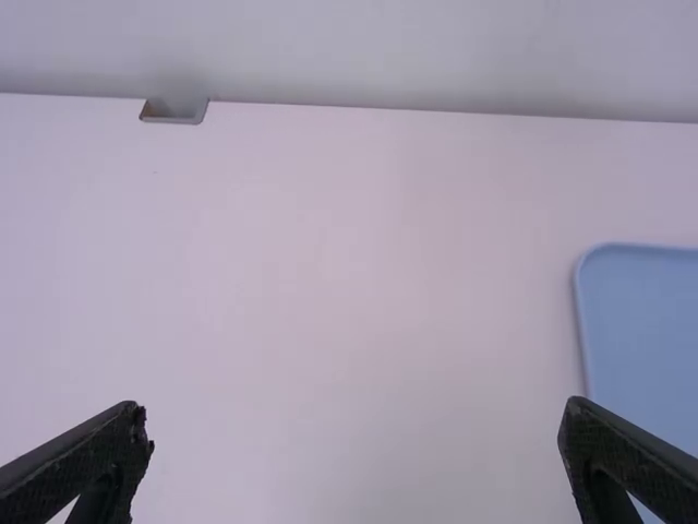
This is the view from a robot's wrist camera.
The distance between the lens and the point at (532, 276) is 32.1 cm.
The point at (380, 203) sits 35.7 cm from the camera.
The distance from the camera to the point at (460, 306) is 31.2 cm.
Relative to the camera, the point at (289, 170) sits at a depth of 37.8 cm.
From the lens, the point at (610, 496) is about 8.1 cm away.
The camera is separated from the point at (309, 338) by 30.6 cm.
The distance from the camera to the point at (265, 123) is 40.6 cm.
